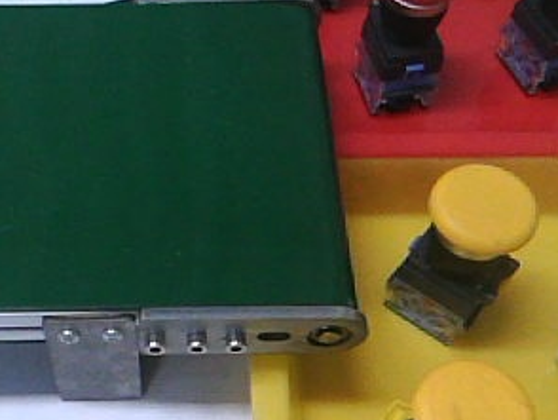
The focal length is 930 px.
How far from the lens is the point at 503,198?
1.162 ft

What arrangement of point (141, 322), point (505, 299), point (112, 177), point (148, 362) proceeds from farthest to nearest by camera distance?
point (505, 299) → point (148, 362) → point (112, 177) → point (141, 322)

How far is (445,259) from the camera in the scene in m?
0.37

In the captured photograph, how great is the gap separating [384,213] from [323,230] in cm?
9.7

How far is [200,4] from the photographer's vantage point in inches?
15.97

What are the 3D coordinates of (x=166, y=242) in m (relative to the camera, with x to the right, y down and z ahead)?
(-0.041, 0.012, 0.338)

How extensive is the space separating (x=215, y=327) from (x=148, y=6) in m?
0.15

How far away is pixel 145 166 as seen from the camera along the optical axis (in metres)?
0.36

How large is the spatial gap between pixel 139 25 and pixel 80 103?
0.157ft

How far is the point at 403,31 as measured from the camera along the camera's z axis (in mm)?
434

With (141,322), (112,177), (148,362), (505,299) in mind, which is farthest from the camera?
(505,299)

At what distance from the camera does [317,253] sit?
1.121 ft

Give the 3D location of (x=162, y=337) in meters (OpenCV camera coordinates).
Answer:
(-0.041, 0.045, 0.326)

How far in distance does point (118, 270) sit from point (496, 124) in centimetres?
22.5

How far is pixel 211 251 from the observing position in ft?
1.11

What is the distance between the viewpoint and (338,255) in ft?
1.13

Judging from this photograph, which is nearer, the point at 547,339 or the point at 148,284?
the point at 148,284

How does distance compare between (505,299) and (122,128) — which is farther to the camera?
(505,299)

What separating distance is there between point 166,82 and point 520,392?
0.18m

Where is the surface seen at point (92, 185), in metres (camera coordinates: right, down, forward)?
(-0.070, -0.010, 0.349)

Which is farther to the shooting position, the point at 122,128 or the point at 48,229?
the point at 122,128

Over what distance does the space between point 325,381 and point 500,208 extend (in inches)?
3.91

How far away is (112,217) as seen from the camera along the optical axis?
1.121ft
